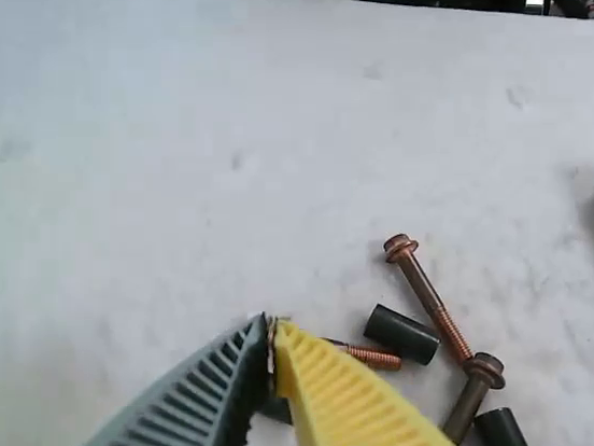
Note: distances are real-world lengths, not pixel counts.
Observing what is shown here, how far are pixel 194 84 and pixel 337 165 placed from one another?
0.445 feet

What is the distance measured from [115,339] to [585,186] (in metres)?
0.296

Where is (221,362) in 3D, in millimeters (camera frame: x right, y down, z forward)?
(-16, 30, 104)

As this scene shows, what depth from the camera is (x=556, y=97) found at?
14.54 inches

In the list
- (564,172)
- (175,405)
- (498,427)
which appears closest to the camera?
(175,405)

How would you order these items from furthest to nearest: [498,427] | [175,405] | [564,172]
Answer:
[564,172] → [498,427] → [175,405]

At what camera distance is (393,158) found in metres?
0.320

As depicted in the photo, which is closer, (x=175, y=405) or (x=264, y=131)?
(x=175, y=405)

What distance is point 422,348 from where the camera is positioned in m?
0.236

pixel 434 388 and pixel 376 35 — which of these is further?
pixel 376 35

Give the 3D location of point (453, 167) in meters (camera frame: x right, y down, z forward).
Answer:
(0.102, -0.036, 0.317)

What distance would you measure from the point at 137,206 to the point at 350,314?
144 millimetres

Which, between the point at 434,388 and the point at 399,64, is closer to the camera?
the point at 434,388

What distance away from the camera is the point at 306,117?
13.64 inches

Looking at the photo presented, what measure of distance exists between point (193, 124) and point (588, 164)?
269 millimetres

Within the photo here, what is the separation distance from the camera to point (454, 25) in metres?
0.430

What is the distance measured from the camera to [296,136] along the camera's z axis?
33.4 cm

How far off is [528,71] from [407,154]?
0.493 ft

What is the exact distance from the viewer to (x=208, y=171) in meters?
0.313

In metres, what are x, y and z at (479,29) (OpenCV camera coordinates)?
(0.160, -0.169, 0.429)

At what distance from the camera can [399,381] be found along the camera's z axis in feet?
0.777

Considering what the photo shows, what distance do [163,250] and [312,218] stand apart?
0.089 meters

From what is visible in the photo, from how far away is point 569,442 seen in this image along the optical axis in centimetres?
22.3
